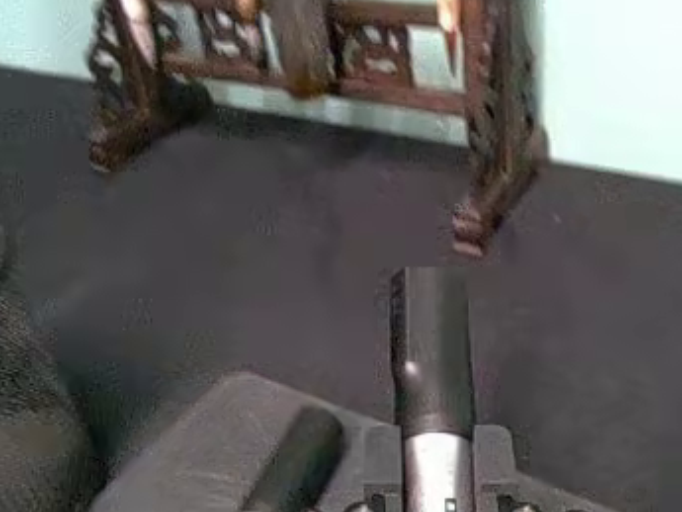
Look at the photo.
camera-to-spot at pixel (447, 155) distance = 459 millimeters.
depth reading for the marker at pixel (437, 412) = 157 millimeters.
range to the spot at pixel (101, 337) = 364 millimeters.
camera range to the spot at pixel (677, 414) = 274 millimeters.
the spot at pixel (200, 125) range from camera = 541 millimeters.
